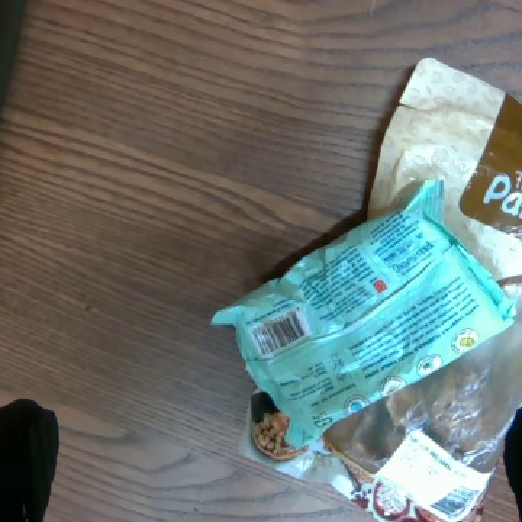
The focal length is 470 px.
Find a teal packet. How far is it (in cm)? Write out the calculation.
Pixel: (387, 302)
Edges: (257, 384), (468, 254)
Size in the image = √((468 − 257)² + (384 − 254)²) = 248 px
Real size ≈ 11.5 cm
Distance = focal length × real size ÷ size in the image = 470 × 11.5 ÷ 248 = 21.8 cm
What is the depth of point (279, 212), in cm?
25.8
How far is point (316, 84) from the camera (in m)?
0.25
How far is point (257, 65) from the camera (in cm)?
24.8
